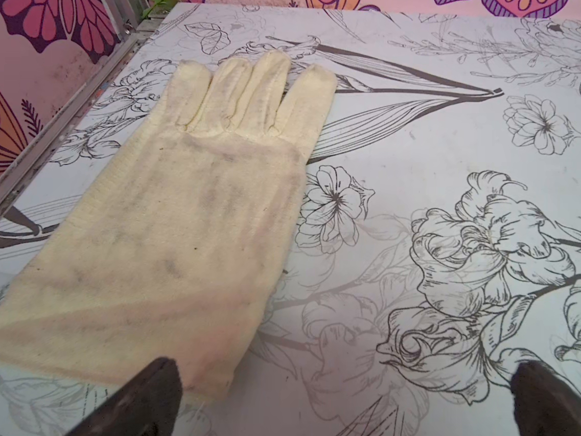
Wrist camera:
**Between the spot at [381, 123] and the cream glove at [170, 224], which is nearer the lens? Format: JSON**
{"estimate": "cream glove at [170, 224]"}

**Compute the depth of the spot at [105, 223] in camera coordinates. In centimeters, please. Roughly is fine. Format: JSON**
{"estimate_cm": 22}

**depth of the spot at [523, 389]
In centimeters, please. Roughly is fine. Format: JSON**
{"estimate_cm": 9}

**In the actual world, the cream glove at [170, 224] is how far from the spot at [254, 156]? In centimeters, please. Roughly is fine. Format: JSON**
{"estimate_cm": 6}

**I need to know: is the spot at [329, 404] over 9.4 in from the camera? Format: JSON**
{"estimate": false}

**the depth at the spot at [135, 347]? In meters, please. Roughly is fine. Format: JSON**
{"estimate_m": 0.18}

